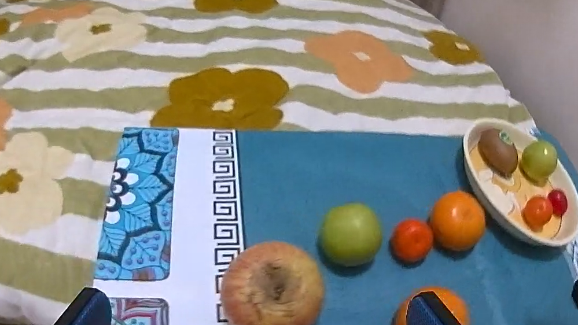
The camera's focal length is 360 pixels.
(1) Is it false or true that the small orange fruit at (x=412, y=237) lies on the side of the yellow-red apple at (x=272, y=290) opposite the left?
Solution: True
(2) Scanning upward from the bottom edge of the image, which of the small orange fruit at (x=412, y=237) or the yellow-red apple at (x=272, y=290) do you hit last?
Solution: The small orange fruit
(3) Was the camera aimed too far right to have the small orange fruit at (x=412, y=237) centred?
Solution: No
